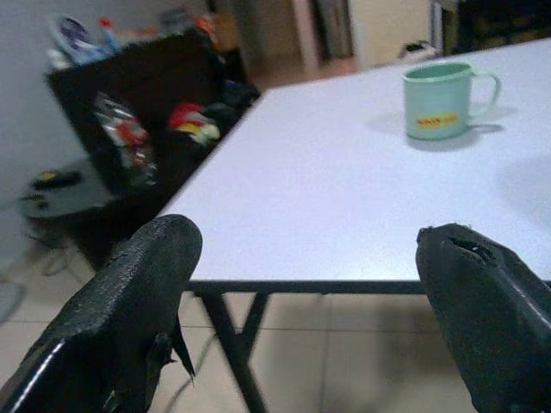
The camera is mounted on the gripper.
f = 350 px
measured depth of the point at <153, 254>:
7.4 centimeters
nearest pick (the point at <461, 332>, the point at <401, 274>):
the point at <461, 332>
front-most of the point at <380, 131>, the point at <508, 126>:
the point at <508, 126>
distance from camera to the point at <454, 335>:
8.1 centimeters
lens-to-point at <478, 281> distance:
7.2 centimeters
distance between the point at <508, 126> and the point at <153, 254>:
52.1 centimeters
